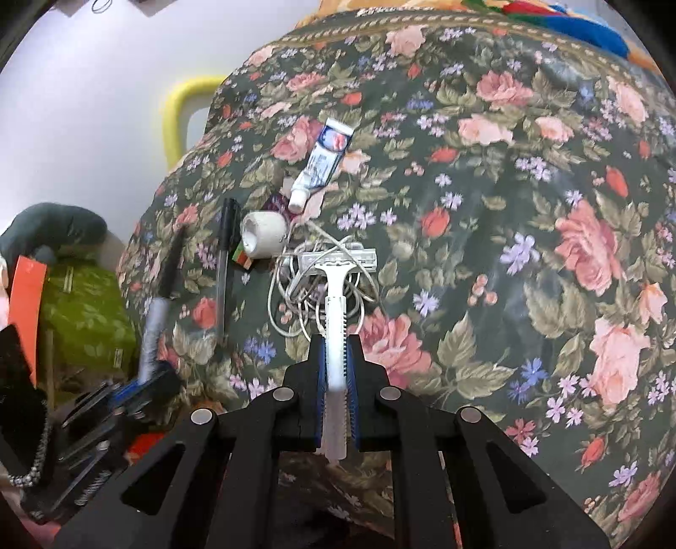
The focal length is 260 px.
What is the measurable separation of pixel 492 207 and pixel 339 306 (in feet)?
0.389

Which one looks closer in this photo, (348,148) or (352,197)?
(352,197)

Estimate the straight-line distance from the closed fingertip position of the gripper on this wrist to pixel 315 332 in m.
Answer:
0.045

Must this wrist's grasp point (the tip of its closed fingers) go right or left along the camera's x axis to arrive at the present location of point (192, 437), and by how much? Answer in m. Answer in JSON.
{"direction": "left", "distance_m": 0.038}

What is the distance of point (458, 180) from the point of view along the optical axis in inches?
6.32

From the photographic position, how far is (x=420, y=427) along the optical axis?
60 millimetres

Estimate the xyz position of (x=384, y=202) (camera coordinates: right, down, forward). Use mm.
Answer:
(40, -56, 182)

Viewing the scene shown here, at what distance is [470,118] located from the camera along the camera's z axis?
6.73 inches

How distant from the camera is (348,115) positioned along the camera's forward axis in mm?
223

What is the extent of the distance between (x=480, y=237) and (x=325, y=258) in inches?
3.80

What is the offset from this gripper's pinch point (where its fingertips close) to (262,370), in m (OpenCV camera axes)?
(-0.050, 0.030, 0.049)

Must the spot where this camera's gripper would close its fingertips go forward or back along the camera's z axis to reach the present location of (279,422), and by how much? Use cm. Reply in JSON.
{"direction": "back", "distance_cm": 6.1}

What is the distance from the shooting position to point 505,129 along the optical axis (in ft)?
0.500

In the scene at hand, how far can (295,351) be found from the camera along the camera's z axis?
0.570 ft

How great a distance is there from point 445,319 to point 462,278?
0.087 feet

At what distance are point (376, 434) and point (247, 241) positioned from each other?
6.74 inches

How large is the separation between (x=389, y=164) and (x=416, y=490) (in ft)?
0.678

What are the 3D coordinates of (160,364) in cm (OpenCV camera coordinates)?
(-10.5, 5.3, 13.1)

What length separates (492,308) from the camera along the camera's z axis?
0.124 meters

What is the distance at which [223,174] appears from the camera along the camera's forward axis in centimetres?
27.2

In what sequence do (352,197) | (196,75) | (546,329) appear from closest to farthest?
(546,329), (352,197), (196,75)

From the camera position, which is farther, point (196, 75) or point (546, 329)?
point (196, 75)

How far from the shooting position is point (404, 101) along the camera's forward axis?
0.209 meters

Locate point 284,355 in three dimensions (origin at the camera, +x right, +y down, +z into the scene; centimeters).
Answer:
(-3.1, 5.3, 17.5)

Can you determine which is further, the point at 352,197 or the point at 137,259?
the point at 137,259

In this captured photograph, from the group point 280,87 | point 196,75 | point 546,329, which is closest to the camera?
point 546,329

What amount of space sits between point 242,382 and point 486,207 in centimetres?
22.9
